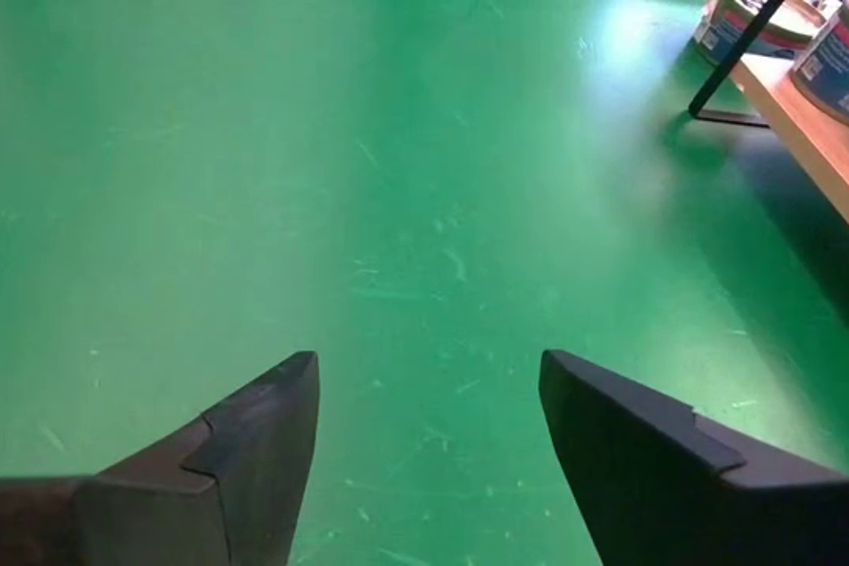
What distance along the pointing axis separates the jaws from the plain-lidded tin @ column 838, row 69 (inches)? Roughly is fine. About 9 inches.
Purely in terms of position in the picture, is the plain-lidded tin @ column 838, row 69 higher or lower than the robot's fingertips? Higher.
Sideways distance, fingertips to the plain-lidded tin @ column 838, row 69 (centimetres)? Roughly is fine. 25 centimetres to the right.
